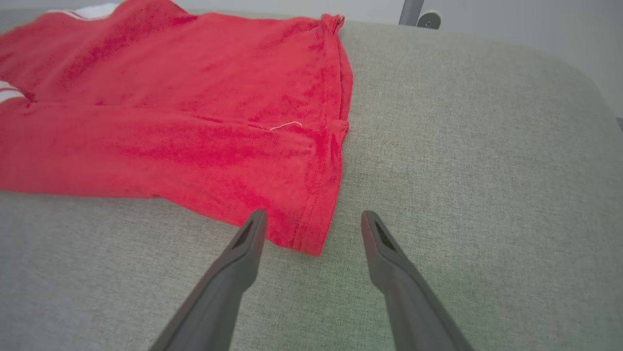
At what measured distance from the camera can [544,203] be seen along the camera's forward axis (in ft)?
0.571

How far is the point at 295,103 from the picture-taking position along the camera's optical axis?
207 millimetres

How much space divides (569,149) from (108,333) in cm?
37.4

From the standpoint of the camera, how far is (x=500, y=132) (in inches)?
7.97

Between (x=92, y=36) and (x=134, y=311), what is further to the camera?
(x=92, y=36)

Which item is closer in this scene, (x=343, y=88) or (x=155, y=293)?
(x=155, y=293)

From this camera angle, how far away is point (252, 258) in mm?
84

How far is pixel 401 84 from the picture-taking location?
22.6 cm

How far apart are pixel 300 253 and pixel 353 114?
12.2 centimetres

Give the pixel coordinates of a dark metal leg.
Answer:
(412, 9)

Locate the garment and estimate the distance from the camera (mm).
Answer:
(170, 122), 181 mm

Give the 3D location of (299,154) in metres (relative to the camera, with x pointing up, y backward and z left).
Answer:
(0.015, -0.179, 0.008)

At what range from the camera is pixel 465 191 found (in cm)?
17.6

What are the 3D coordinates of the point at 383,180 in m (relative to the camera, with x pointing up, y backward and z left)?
(-0.004, -0.178, -0.055)

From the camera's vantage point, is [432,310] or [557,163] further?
[557,163]

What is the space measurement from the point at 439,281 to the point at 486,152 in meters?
0.113

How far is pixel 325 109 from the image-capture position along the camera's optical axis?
201 mm

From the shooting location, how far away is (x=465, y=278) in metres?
0.151

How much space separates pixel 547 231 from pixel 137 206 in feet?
0.961
